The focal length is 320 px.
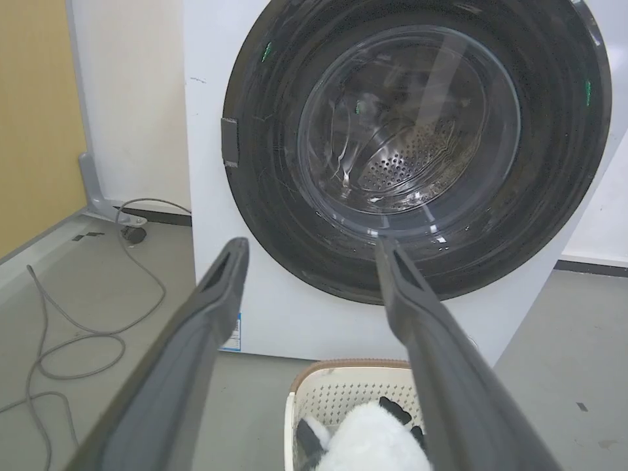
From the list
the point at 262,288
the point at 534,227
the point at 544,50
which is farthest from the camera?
the point at 262,288

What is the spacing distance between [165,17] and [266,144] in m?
0.687

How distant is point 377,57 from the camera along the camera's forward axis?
0.404m

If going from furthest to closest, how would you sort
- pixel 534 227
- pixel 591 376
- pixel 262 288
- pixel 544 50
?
pixel 591 376
pixel 262 288
pixel 534 227
pixel 544 50

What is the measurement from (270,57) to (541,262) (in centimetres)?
52.7

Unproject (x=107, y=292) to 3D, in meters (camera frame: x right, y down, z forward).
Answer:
(-0.529, 0.148, 0.820)

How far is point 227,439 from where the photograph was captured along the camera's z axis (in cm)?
55.0

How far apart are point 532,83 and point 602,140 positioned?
0.377 feet

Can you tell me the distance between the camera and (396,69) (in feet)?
1.363

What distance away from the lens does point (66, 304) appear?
768mm

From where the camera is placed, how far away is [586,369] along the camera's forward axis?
752 millimetres

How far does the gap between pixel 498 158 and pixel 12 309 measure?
3.490 ft

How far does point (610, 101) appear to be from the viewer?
353 millimetres

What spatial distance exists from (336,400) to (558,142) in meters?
0.512

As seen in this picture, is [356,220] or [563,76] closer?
[563,76]

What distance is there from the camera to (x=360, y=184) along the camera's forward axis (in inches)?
20.58

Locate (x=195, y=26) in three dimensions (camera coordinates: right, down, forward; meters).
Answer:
(-0.145, -0.256, 0.381)

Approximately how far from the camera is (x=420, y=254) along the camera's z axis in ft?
1.690

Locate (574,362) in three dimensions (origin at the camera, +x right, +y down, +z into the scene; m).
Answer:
(0.643, 0.316, 0.765)

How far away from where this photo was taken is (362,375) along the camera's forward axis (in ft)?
1.761

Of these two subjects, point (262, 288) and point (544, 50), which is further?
point (262, 288)

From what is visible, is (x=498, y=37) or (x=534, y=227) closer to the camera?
(x=498, y=37)

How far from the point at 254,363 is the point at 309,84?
0.552m
